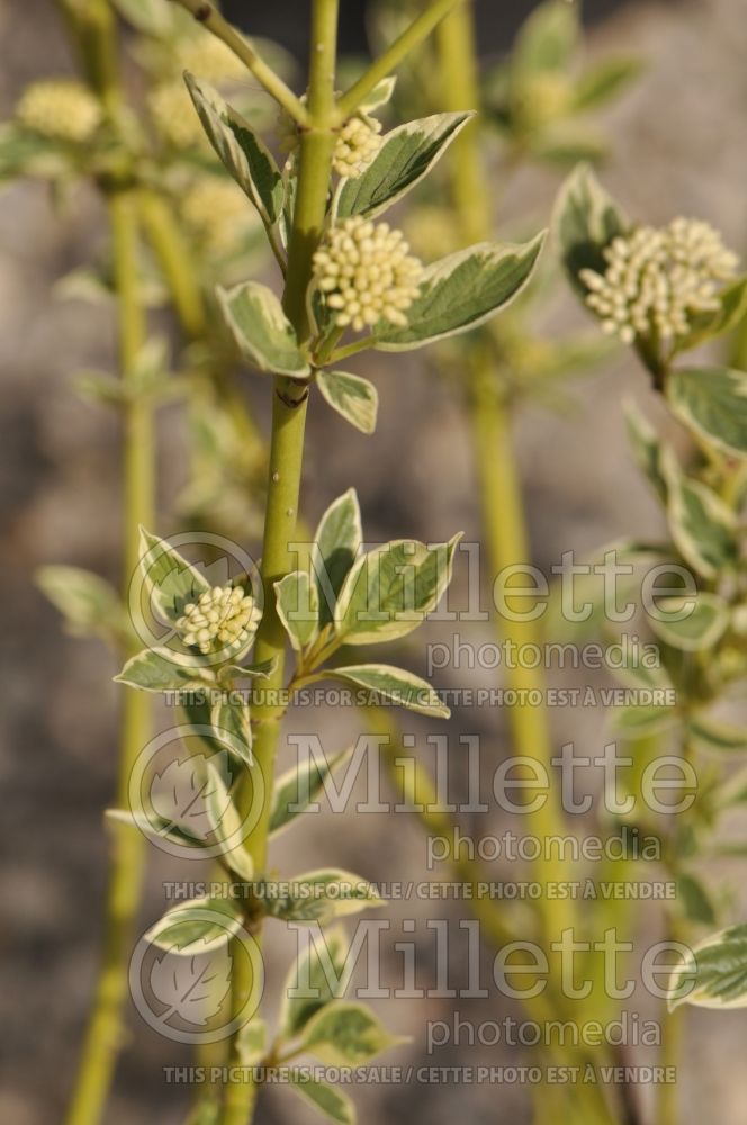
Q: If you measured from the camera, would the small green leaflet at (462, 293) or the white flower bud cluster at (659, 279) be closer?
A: The small green leaflet.
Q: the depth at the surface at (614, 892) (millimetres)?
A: 502 mm.
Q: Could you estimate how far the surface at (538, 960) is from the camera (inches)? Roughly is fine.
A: 20 in.
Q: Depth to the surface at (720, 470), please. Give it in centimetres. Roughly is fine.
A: 41 cm.
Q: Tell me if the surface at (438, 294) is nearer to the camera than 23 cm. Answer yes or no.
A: No.
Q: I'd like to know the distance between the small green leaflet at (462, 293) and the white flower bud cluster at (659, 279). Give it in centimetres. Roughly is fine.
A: 7 cm.
